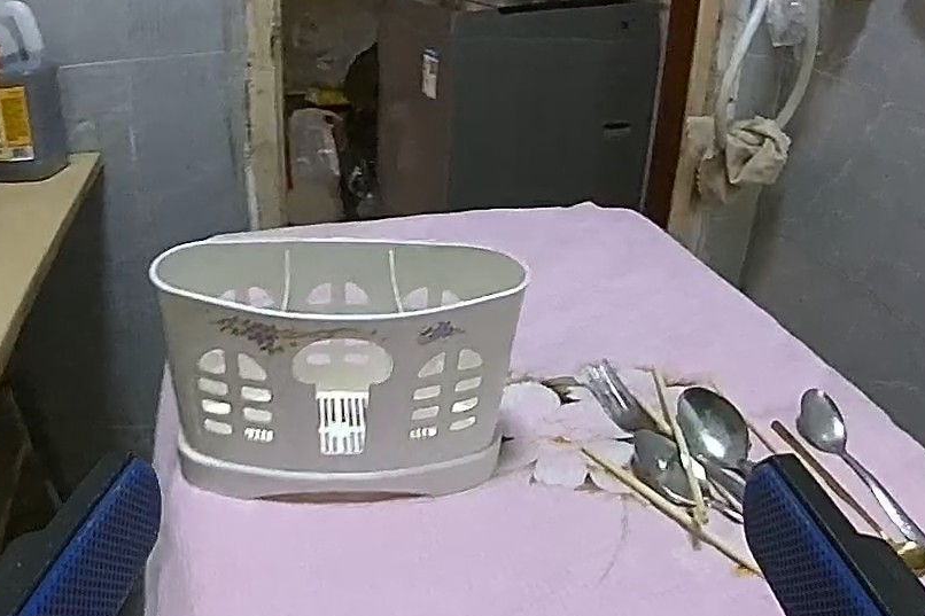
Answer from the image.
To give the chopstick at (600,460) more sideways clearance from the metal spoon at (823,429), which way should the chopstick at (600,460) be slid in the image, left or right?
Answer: Left
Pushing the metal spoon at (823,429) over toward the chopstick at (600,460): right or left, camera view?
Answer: Left
